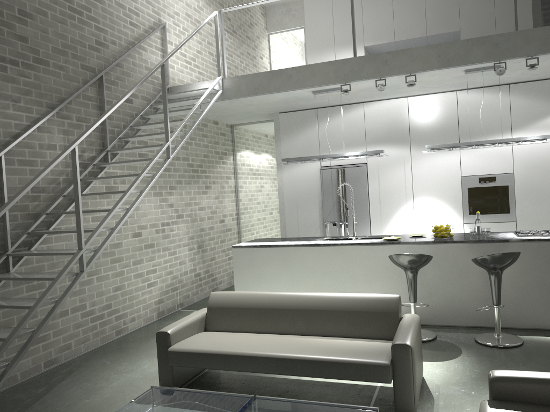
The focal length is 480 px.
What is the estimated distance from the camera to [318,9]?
985 centimetres

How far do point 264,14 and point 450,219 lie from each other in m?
6.69

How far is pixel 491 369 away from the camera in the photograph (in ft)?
13.5

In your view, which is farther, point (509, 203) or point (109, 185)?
point (509, 203)

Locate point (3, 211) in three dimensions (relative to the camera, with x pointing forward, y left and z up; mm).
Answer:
(3352, 1911, -36)

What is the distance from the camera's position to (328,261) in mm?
5858

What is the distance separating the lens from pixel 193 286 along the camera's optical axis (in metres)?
7.47

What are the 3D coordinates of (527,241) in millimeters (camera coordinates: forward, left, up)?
(5082, -2690, -375)

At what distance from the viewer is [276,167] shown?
8.07 meters

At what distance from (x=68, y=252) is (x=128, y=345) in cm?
181

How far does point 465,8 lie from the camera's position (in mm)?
8873

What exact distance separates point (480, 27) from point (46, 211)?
8041mm

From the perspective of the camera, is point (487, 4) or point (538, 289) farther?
point (487, 4)

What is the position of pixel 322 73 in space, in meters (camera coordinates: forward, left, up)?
(6.19, -0.62, 1.73)

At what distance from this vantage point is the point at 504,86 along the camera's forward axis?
6795mm

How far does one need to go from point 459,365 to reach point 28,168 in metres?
4.46

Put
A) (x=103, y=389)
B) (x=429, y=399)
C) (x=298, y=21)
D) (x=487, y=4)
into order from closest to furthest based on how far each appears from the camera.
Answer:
(x=429, y=399) → (x=103, y=389) → (x=487, y=4) → (x=298, y=21)

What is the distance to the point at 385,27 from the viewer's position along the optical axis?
9392 mm

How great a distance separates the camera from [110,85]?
588cm

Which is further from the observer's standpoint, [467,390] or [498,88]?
[498,88]

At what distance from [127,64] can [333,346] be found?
4534 mm

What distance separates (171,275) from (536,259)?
4.68 meters

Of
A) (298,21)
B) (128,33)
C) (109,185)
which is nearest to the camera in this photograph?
(109,185)
